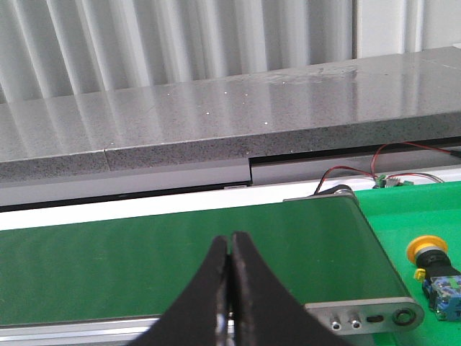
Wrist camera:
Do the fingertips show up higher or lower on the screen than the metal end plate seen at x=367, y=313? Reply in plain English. In the photo, the fingertips appear higher than the metal end plate seen at x=367, y=313.
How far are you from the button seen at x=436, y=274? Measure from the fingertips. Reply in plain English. I estimate 28.3 cm.
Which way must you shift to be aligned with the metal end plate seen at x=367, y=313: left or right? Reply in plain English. It's right for the metal end plate seen at x=367, y=313.
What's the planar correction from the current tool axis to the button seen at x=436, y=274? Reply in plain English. Aligning the claw with the button seen at x=436, y=274 in gripper coordinates takes 18.3 cm to the right and 13.4 cm down.
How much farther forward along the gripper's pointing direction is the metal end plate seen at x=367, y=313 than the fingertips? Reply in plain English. About 10.1 cm.
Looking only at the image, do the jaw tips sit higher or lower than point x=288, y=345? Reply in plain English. In the image, the jaw tips appear higher than point x=288, y=345.
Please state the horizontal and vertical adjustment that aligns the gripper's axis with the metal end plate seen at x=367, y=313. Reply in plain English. The in-plane displacement from the gripper axis to the metal end plate seen at x=367, y=313 amounts to 9.4 cm to the right and 11.5 cm down.
